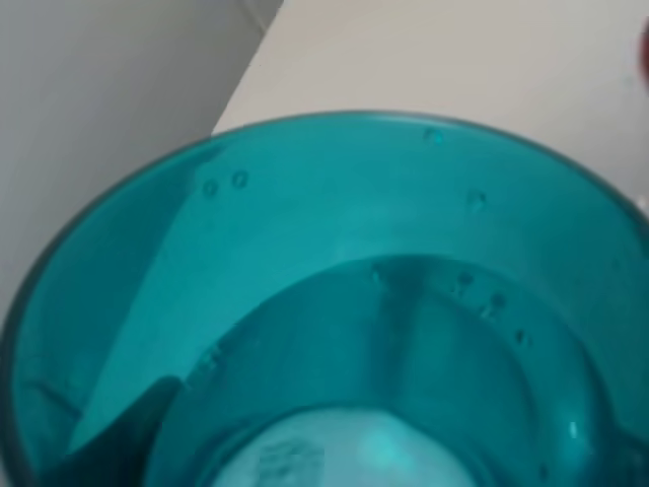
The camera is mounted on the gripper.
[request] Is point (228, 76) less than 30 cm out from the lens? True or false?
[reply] False
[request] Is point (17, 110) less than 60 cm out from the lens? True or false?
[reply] True
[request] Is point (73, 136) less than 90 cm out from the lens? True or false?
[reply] True
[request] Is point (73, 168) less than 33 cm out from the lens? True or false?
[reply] False
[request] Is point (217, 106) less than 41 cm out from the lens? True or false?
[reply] False
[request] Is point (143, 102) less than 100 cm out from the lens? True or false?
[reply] True
